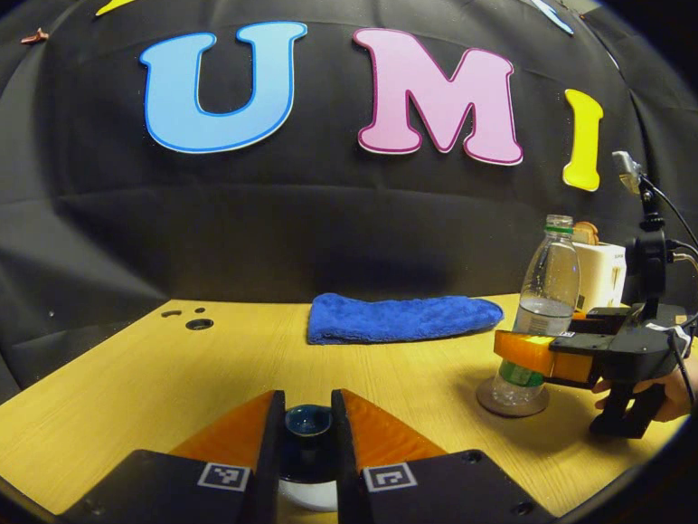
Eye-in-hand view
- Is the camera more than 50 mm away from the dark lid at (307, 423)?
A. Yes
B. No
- A. Yes
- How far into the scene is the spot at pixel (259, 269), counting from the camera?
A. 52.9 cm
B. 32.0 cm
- A. 52.9 cm
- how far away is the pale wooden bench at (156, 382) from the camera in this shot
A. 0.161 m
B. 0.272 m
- B. 0.272 m
